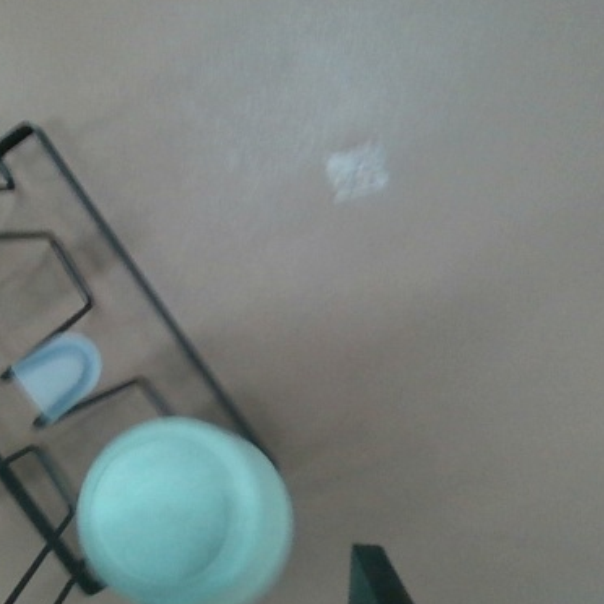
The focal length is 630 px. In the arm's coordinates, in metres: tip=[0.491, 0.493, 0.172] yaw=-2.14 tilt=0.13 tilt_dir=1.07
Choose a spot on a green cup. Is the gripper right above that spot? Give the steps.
Green cup: at (184, 515)
Spot straight below the gripper: (190, 505)
Gap right in the picture ≈ -0.002 m
Gap up in the picture ≈ -0.002 m
Picture right, in the arm's axes = (cos(yaw), sin(yaw)) = (cos(-2.14), sin(-2.14)) = (-0.539, -0.842)
Picture up, in the arm's axes = (-sin(yaw), cos(yaw)) = (0.842, -0.539)
Move = gap right × picture right + gap up × picture up = -0.002 × (-0.539, -0.842) + (-0.002) × (0.842, -0.539) = (-0.001, 0.003) m
Target = tip + move = (0.491, 0.493) + (-0.001, 0.003) = (0.490, 0.496) m
Distance to move = √((-0.001)² + 0.003²) = 0.003 m
Lined up (within 0.02 m)? 0.003 < 0.02, so yes
